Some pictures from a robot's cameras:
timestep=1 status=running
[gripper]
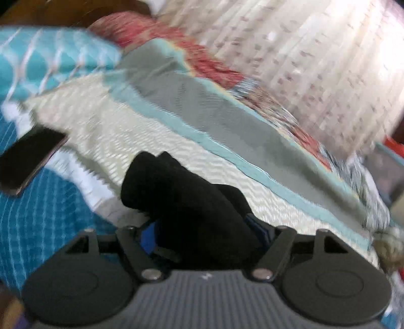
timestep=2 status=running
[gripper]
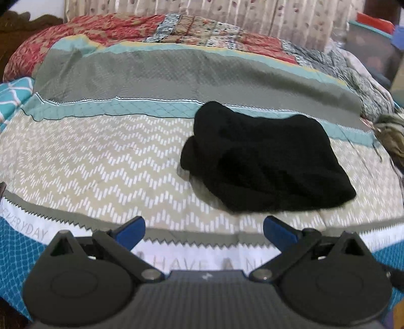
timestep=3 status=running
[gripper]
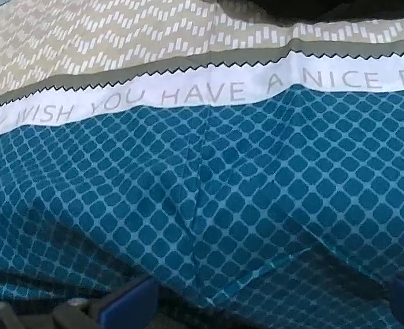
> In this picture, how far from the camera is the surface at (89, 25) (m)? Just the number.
0.367
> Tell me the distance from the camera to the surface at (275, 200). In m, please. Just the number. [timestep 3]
0.200
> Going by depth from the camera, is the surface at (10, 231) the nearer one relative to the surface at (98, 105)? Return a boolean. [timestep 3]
True
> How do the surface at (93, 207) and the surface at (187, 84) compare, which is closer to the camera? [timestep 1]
surface at (93, 207)
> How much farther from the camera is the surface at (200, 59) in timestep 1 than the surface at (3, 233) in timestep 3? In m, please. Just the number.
0.598
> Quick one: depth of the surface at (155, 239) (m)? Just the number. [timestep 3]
0.218
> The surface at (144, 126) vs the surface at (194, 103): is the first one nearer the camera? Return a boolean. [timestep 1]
True
